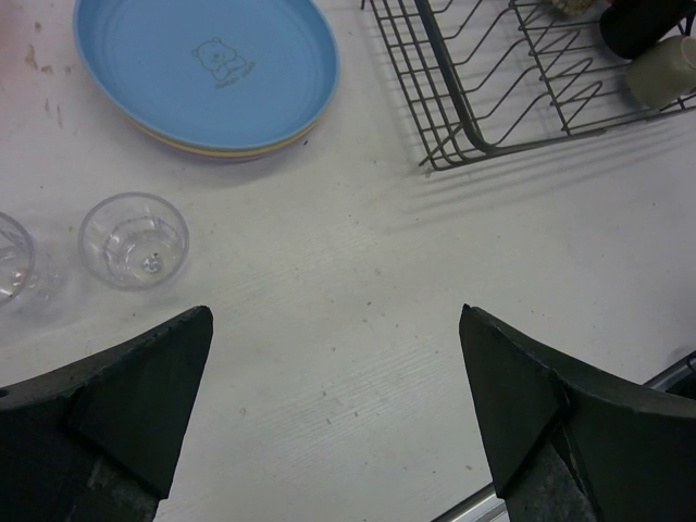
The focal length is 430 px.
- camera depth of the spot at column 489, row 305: 0.407 meters
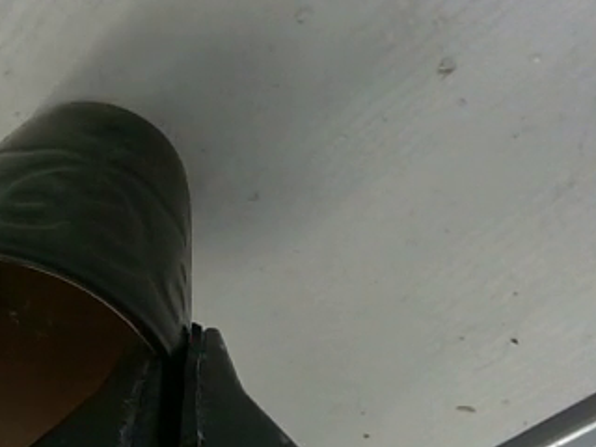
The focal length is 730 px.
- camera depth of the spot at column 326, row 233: 0.201 meters
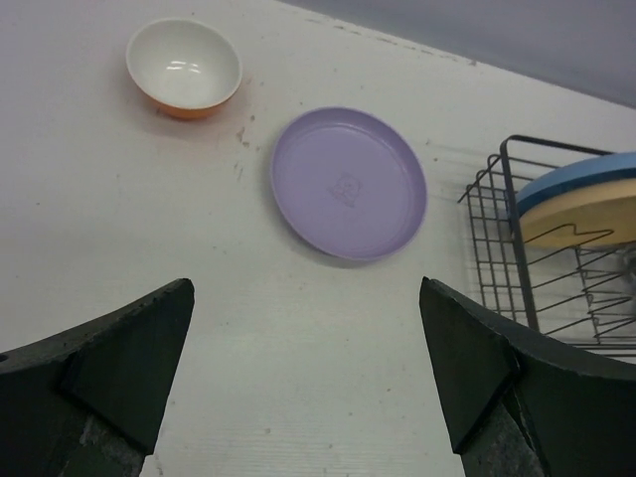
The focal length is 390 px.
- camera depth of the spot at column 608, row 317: 0.545 meters
